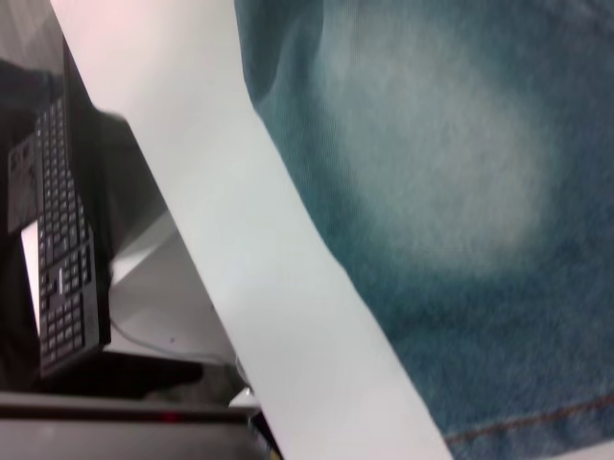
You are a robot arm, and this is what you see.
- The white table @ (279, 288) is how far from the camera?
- approx. 33.3 centimetres
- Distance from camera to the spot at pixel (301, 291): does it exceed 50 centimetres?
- no
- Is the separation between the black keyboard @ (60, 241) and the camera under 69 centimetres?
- no
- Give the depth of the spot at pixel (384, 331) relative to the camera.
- approx. 28.0 centimetres
